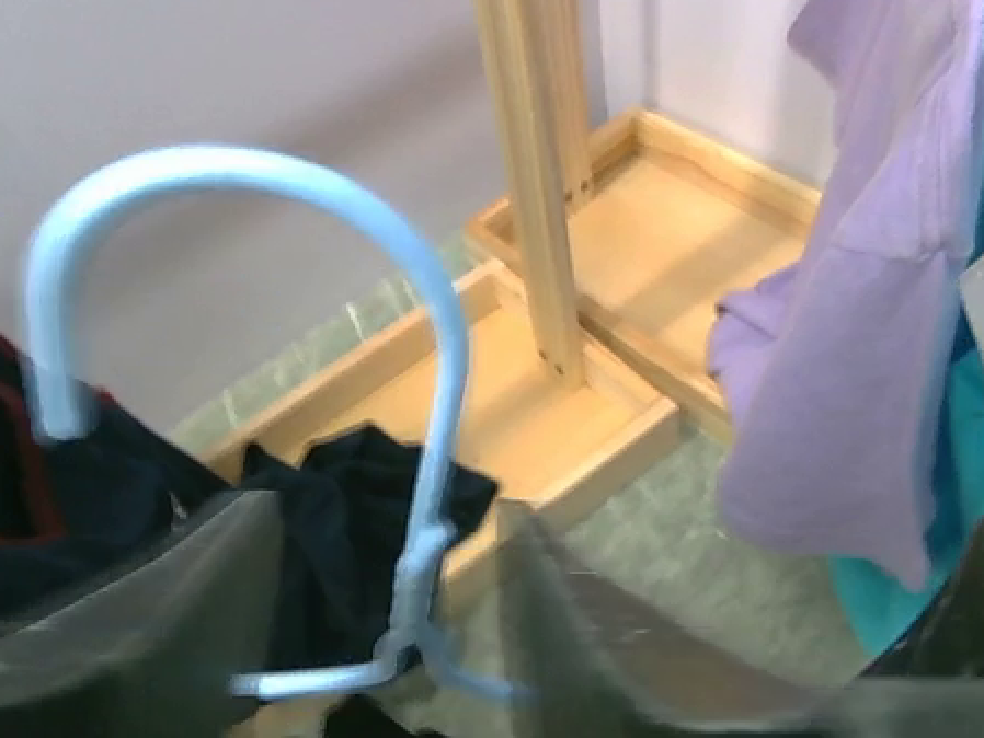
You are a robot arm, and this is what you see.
tool tip to the fabric at (827, 355): 25.5 centimeters
